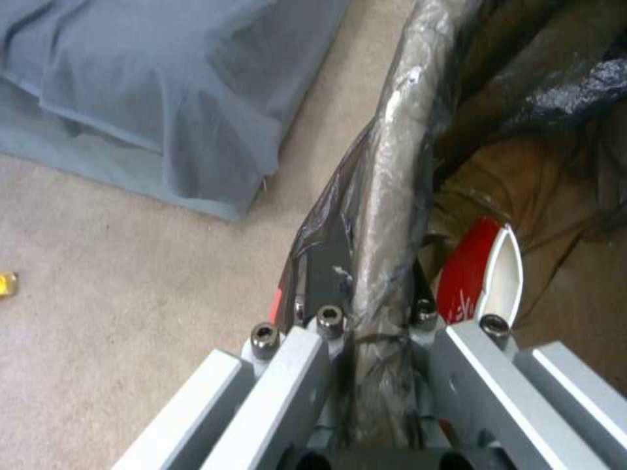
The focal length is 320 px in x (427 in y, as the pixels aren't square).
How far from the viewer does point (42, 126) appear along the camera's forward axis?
0.668 metres

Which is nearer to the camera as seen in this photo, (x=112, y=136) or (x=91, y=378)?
(x=112, y=136)

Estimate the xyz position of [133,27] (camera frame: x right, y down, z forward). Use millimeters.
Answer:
(-232, -206, 408)

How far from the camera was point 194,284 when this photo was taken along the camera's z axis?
0.578m

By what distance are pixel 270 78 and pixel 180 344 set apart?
358 mm

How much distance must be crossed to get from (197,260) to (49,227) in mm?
400

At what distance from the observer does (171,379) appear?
19.63 inches

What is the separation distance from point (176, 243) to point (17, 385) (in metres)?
0.310

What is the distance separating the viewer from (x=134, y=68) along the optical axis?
1.273ft

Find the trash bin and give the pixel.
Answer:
(385, 177)

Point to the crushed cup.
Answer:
(471, 277)

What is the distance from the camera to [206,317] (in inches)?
21.28

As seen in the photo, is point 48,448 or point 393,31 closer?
point 48,448

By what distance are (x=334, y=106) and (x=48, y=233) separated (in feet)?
2.235

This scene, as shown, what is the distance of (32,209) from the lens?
754 millimetres

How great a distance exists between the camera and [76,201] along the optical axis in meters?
0.740

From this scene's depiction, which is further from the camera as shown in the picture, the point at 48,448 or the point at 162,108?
the point at 48,448

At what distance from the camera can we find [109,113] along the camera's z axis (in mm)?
431

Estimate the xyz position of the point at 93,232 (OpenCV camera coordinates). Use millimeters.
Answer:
(-476, -13, 685)
